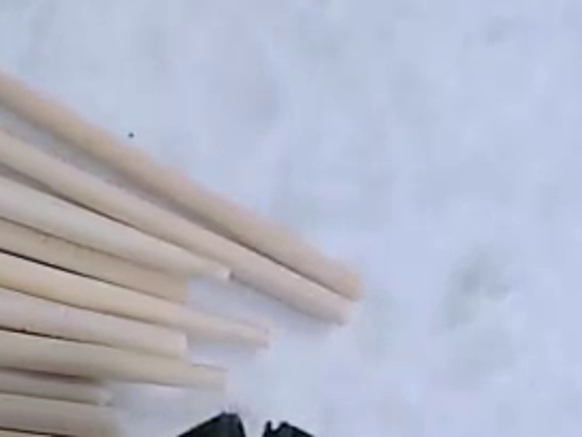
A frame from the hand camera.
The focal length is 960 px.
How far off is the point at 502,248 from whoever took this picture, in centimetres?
Approximately 20.6 centimetres.

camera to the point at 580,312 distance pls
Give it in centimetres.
Roughly 20.4 centimetres from the viewpoint.

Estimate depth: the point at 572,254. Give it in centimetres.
Its depth is about 21.0 centimetres.

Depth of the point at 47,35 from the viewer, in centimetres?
Looks like 19.7 centimetres.

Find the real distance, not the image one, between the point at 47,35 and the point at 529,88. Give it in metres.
That's roughly 0.107 metres.

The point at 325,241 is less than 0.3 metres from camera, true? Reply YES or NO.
YES.

